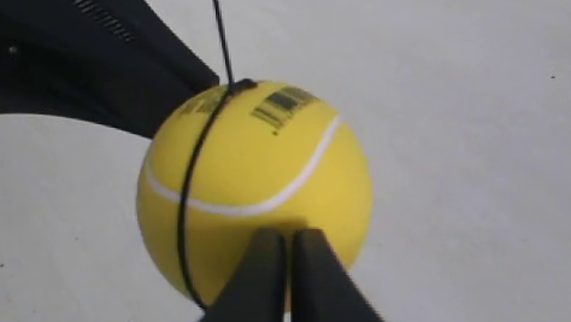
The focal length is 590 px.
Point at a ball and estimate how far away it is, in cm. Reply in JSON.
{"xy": [254, 185], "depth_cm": 11.1}
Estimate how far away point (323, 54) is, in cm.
49.5
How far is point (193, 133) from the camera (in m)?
0.119
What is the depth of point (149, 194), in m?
0.121
